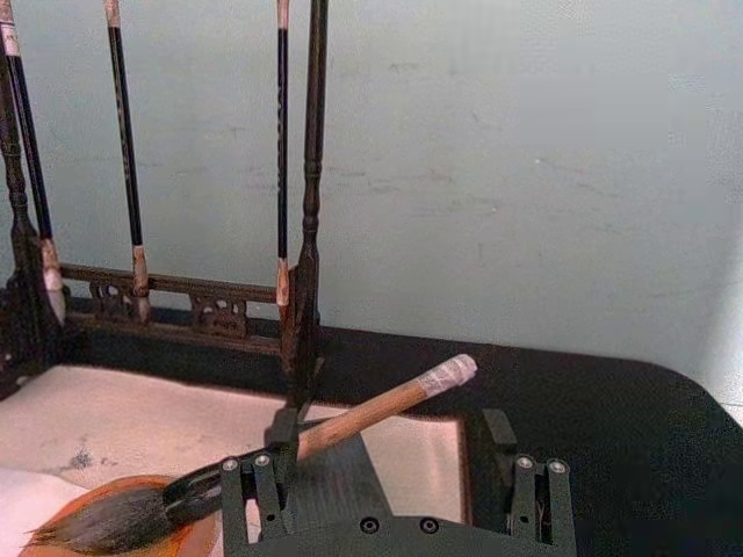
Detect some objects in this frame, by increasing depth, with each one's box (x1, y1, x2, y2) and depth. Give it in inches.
1. large calligraphy brush: [29, 355, 477, 556], 9.9 in
2. large calligraphy brush: [276, 0, 289, 313], 13.6 in
3. beige felt mat: [0, 367, 463, 521], 14.2 in
4. large calligraphy brush: [103, 0, 150, 324], 14.7 in
5. large calligraphy brush: [0, 0, 66, 324], 15.0 in
6. dark wooden brush rack: [0, 0, 327, 404], 16.2 in

